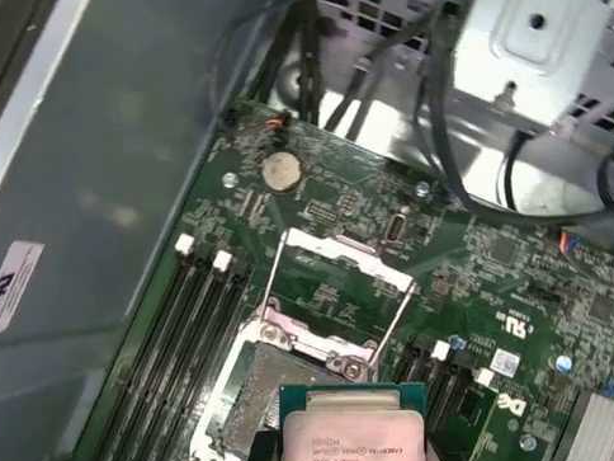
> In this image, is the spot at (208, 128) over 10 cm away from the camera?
yes
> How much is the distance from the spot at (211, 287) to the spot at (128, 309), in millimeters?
About 42 mm, straight-line.
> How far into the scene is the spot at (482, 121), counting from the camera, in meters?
0.280 m or so.
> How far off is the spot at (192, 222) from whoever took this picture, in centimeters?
26.6 cm or so.
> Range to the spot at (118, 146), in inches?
Depth: 7.2 in.
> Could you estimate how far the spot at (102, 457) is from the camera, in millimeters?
The camera is 252 mm from the spot at (102, 457).
